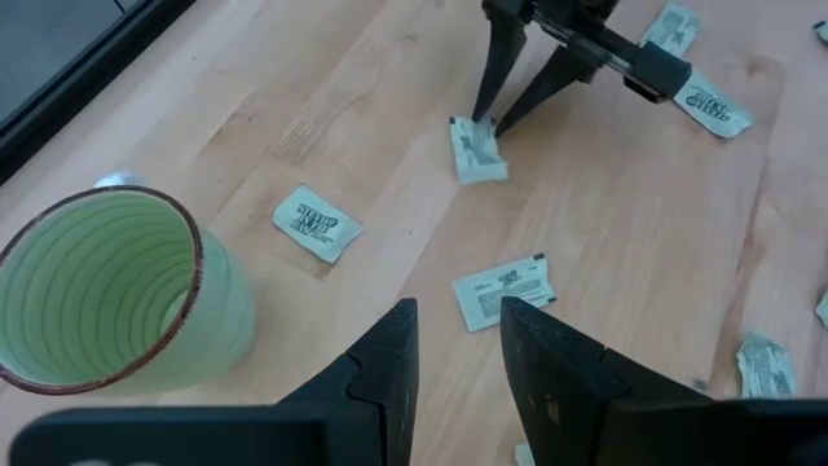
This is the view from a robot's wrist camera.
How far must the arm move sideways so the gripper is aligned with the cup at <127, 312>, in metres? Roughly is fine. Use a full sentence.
Laterally, the cup at <127, 312> lies away from the gripper tips by 0.17 m to the left.
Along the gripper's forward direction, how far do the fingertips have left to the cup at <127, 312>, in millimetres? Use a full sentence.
The gripper's remaining advance to be level with the cup at <127, 312> is 105 mm.
